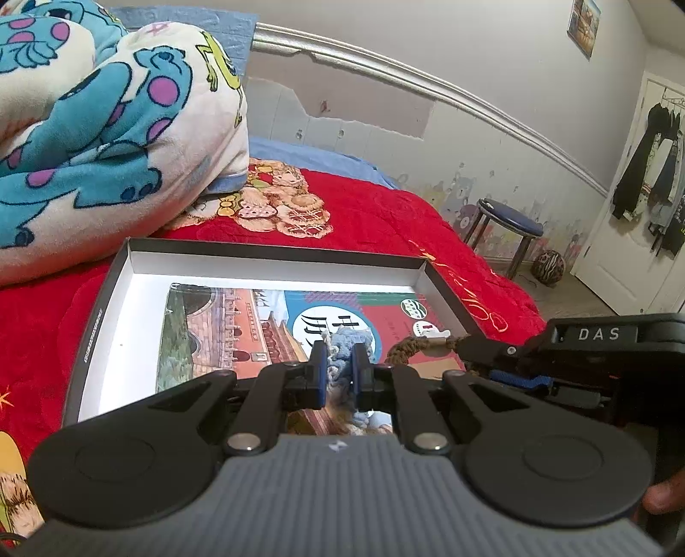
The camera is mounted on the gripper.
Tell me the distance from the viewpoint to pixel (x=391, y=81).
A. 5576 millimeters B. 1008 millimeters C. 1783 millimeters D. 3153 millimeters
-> B
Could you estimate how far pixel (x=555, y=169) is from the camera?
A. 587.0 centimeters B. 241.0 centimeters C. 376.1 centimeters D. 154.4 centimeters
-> D
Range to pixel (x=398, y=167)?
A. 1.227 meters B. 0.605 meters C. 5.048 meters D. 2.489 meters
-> A
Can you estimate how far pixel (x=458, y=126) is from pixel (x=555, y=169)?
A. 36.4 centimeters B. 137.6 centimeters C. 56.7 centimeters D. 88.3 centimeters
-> D
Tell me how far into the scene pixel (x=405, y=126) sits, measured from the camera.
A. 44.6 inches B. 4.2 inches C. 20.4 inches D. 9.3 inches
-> A
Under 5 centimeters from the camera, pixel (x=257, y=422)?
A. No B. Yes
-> A
